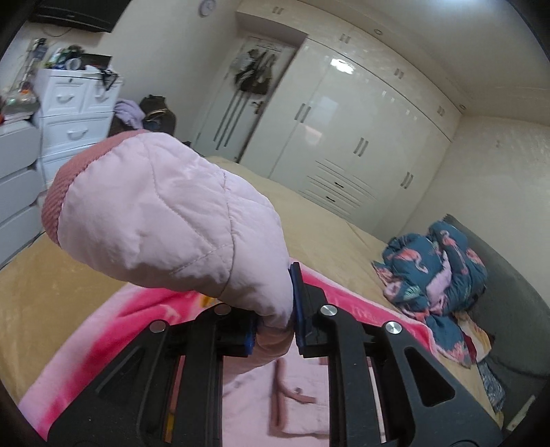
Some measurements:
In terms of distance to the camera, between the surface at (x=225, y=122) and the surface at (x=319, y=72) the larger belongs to the surface at (x=225, y=122).
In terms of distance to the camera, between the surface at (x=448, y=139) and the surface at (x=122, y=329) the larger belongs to the surface at (x=448, y=139).
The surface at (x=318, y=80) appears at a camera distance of 6.7 feet.
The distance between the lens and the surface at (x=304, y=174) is 8.3 feet.
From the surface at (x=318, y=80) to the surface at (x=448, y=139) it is 6.6 feet.
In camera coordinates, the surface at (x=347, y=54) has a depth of 6.1 feet.
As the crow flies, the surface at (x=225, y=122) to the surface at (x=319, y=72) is 4.9 feet.
